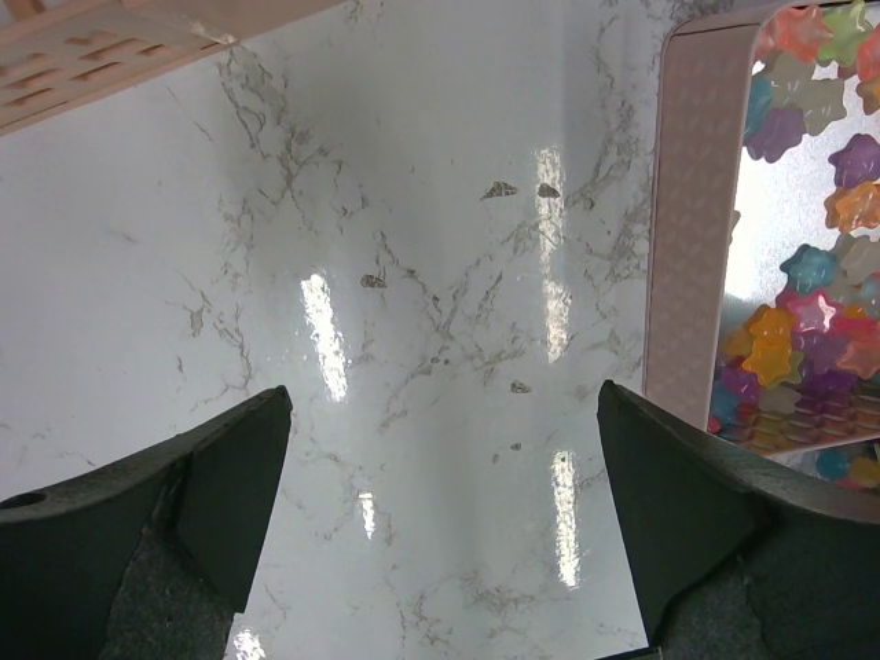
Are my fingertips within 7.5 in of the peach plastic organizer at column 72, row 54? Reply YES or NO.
YES.

